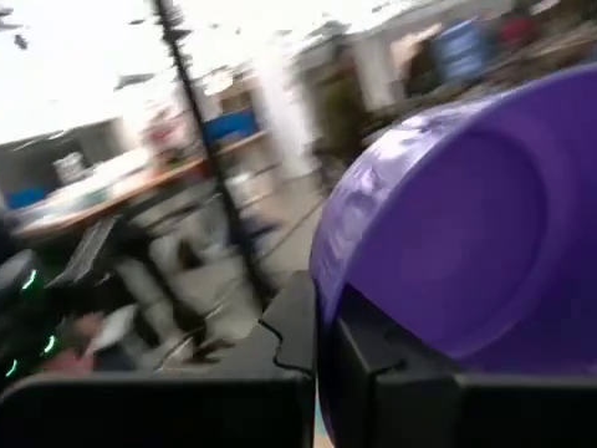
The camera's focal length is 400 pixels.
Looking at the bowl seen at (506, 224) and the spot at (396, 342), what sits nearer the lens is the spot at (396, 342).
Of the spot at (423, 326) and the spot at (564, 130), the camera is closer to the spot at (564, 130).
The depth of the spot at (555, 304) is 14.8 centimeters.
In this image, the depth of the spot at (521, 310) is roughly 15.3 centimeters.
The distance between the lens and the spot at (520, 371) is 14.4 centimeters.
Between the bowl seen at (506, 224) and the spot at (396, 342), the distance is 9.7 centimeters.
